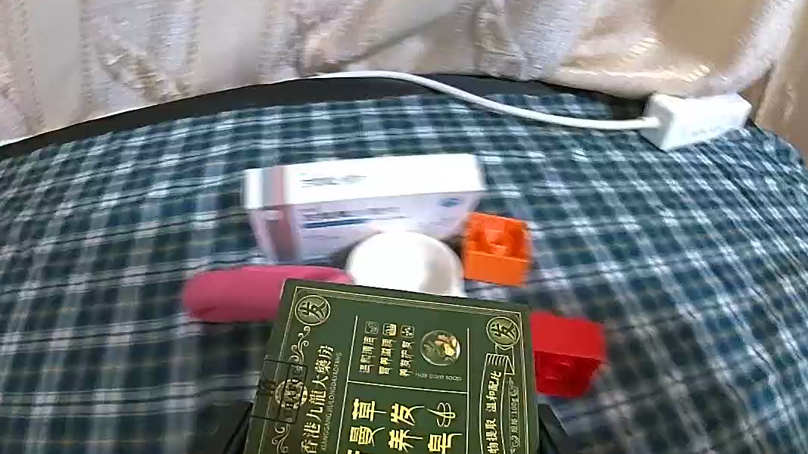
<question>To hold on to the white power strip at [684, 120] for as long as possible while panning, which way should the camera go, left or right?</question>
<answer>Right.</answer>
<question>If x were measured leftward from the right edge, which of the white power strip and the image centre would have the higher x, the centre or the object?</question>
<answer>The centre.</answer>
